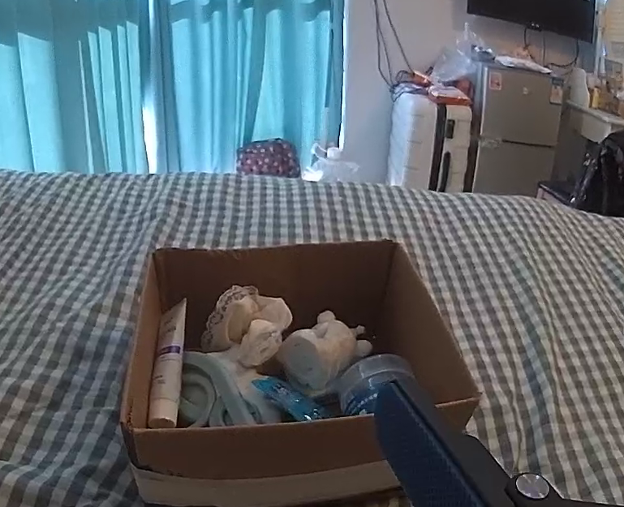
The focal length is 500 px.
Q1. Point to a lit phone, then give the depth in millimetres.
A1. No lit phone visible.

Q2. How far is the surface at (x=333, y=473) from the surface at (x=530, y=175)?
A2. 2012 millimeters.

